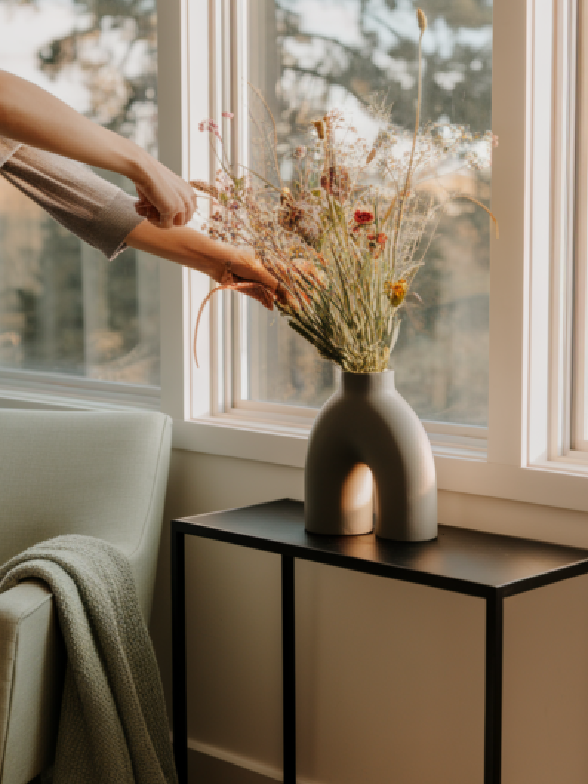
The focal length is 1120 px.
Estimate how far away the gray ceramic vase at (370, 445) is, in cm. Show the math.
Edge pixels: (387, 369), (387, 539)
Physical size ≈ 28.8 cm
Size in pixels = 539 − 369 = 170 px
Depth = focal length × physical size / size in pixels = 1120 × 28.8 / 170 = 189.7 cm
